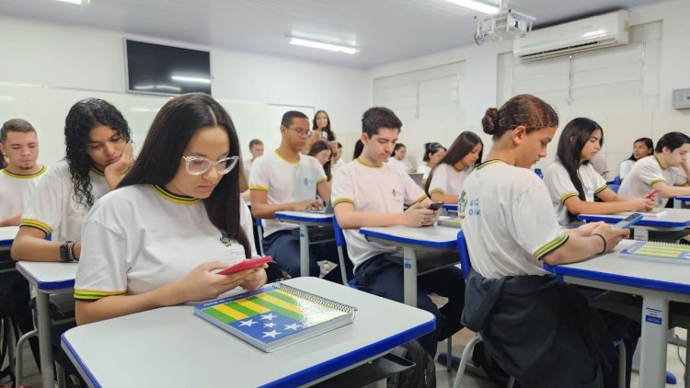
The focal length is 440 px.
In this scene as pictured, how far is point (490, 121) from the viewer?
69.9 inches

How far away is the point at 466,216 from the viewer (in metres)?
1.69

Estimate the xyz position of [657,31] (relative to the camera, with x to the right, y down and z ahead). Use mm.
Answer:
(4035, -2097, 5680)

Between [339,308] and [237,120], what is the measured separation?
700 centimetres

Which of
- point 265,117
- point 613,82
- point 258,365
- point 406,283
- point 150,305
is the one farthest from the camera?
point 265,117

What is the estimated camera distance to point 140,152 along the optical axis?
3.92 ft

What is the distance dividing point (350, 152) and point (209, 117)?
8.34m

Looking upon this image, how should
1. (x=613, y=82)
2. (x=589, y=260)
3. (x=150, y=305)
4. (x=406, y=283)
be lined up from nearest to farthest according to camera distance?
(x=150, y=305) < (x=589, y=260) < (x=406, y=283) < (x=613, y=82)

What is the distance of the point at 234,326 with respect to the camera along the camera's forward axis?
92cm

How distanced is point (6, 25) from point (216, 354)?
691cm

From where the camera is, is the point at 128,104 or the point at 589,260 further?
the point at 128,104

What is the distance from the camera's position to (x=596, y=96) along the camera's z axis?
622cm

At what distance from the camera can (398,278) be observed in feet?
7.04

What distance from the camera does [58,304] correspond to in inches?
59.7

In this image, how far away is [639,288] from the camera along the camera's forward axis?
1.32m

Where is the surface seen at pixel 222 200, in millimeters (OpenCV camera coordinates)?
(-359, 20, 1285)

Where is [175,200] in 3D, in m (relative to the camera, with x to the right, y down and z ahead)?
(-0.46, 0.02, 1.20)

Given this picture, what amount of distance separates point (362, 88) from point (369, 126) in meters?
7.36

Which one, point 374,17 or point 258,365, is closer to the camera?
point 258,365

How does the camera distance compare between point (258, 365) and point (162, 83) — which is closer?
point (258, 365)

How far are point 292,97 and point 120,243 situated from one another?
7660 millimetres

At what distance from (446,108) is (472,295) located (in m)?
6.92

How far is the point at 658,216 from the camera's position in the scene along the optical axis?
2.64 meters
